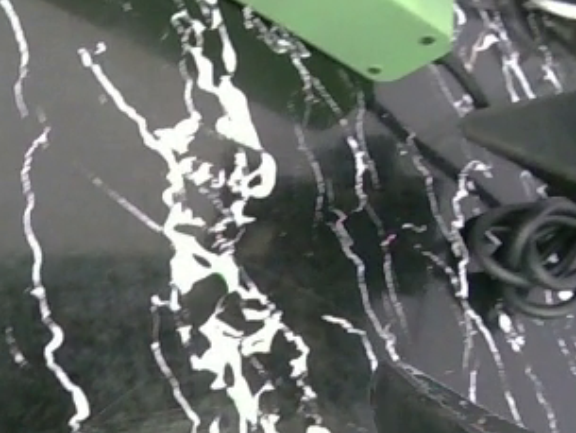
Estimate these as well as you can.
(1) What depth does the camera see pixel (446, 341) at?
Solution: 0.34 m
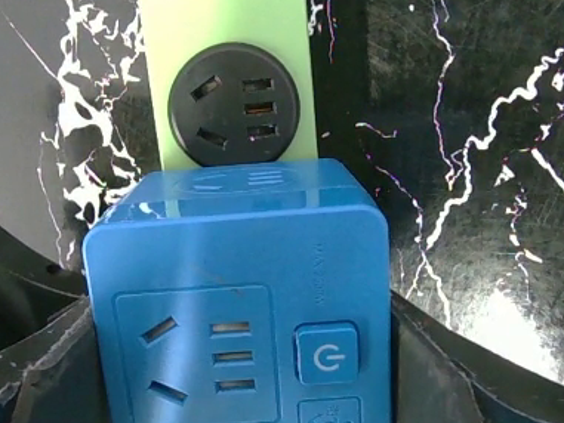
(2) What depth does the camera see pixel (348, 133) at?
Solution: 0.19 m
